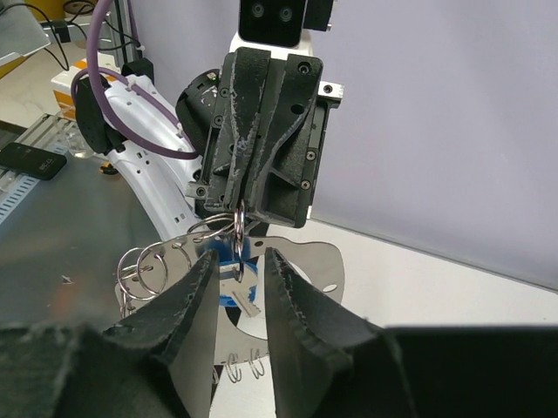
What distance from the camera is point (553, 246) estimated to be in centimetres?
79.7

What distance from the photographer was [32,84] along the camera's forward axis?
2.103 meters

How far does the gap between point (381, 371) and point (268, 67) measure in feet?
0.729

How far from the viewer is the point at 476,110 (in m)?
0.623

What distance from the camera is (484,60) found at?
567mm

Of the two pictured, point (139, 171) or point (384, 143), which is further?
point (384, 143)

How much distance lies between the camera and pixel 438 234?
0.845 m

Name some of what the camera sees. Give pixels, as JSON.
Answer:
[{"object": "blue key", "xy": [228, 261]}]

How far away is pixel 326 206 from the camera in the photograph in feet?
2.808

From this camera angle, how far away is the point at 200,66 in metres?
0.673

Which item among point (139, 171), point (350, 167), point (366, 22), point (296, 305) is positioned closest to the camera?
point (296, 305)

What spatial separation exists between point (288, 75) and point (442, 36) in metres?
0.429

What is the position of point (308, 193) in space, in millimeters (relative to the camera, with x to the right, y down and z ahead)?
(18, -9, 238)

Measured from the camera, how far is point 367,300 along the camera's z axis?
72.8cm

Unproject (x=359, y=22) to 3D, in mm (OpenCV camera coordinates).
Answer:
(117, -274, 564)

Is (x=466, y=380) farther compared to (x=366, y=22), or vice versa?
(x=366, y=22)

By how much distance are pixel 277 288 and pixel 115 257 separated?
66.2cm

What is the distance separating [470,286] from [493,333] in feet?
2.801
